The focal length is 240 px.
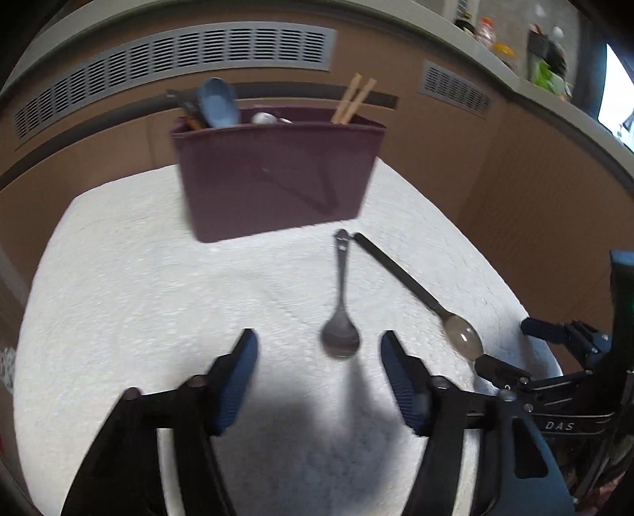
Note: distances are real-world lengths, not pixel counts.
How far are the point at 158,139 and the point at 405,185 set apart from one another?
1.307ft

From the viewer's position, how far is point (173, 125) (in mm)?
277

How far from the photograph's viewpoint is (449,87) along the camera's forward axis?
368 mm

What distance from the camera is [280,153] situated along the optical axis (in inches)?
6.87

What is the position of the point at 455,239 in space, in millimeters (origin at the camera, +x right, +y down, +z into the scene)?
(173, -36, 271)

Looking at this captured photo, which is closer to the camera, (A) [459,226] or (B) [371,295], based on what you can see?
(B) [371,295]

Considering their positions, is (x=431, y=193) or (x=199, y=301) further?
(x=431, y=193)

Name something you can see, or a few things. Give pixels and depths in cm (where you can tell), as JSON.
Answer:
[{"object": "white lace cloth", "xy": [139, 286]}, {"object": "black handle", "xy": [410, 281], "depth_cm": 20.8}, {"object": "small metal spoon", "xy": [342, 318], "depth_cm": 17.7}, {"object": "purple caddy", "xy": [277, 179], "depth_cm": 19.2}, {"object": "blue spoon", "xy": [217, 104], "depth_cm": 17.6}]

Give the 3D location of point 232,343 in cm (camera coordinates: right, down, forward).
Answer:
(-5.7, 5.1, 15.1)

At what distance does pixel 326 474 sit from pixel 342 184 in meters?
0.231

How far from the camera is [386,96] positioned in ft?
1.195

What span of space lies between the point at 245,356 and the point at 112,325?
13.7 centimetres

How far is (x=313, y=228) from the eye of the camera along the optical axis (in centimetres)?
24.5

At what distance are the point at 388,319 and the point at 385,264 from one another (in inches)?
2.27

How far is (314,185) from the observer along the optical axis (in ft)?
0.694

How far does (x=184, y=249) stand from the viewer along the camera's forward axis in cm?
20.0

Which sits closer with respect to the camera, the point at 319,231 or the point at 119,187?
the point at 319,231

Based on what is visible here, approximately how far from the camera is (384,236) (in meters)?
0.251
